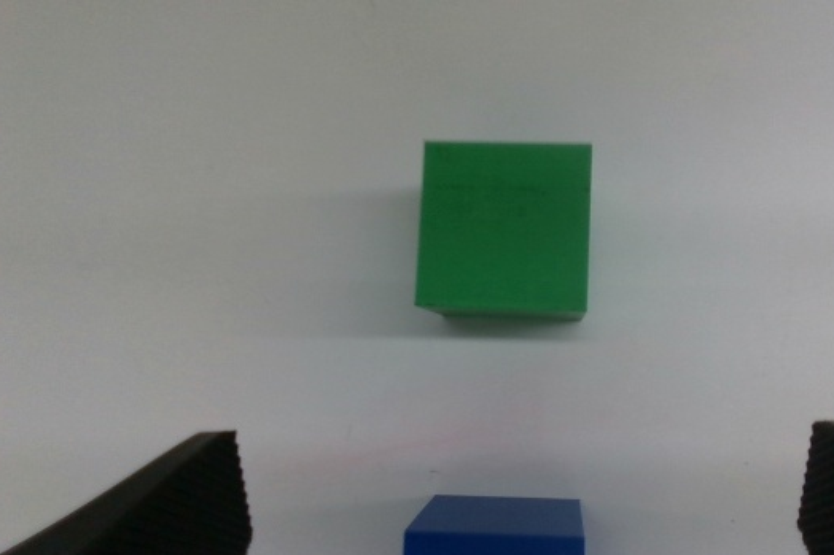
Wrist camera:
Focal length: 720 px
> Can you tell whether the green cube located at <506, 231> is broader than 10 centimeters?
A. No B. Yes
A. No
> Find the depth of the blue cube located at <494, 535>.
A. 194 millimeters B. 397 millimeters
A. 194 millimeters
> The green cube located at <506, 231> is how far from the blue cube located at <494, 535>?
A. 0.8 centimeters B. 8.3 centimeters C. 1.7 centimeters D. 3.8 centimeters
B. 8.3 centimeters
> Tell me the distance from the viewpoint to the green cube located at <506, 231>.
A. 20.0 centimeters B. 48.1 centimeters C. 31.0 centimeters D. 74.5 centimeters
A. 20.0 centimeters
